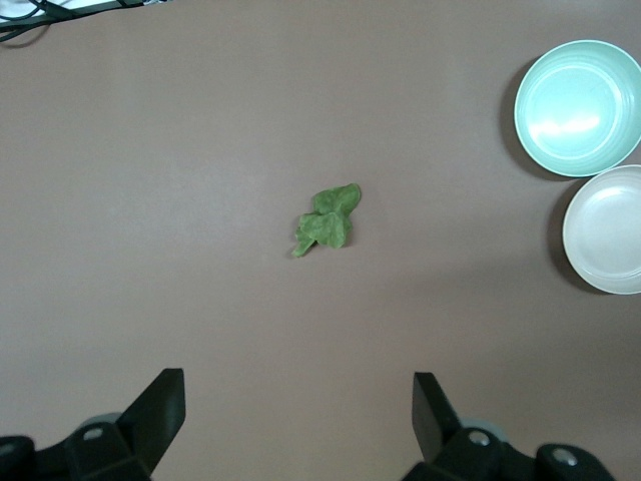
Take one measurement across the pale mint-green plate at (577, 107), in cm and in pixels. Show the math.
True size ~ 19.8 cm
Edges: (577, 41), (577, 176)
Size in pixels = 176 - 41 = 135 px
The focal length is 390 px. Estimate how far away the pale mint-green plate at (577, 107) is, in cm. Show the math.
Distance from the camera = focal length * true size / size in pixels = 390 * 19.8 / 135 = 57.2 cm
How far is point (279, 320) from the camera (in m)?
0.642
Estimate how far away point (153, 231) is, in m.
0.635
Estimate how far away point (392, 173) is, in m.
0.615
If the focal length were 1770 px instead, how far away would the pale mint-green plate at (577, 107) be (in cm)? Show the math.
Distance from the camera = focal length * true size / size in pixels = 1770 * 19.8 / 135 = 259.6 cm
